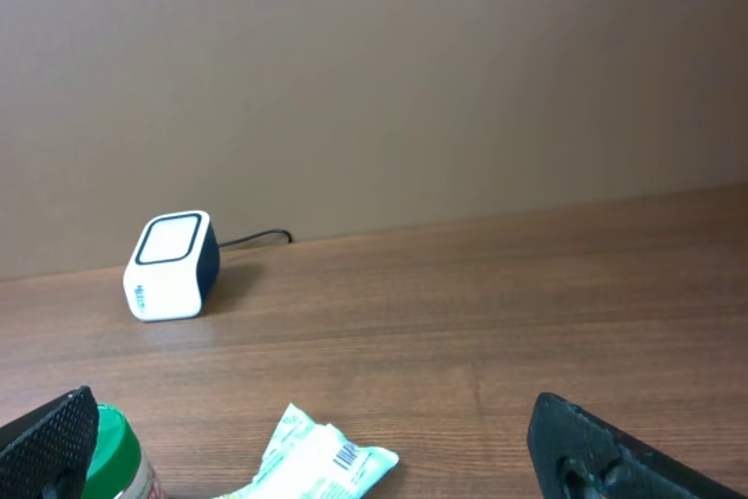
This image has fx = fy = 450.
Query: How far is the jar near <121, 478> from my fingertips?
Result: Roughly 7.4 in
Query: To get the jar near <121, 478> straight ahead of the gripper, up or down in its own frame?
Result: Down
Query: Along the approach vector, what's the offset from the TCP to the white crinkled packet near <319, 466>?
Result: Roughly 4.6 in
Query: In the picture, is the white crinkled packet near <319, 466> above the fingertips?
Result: No
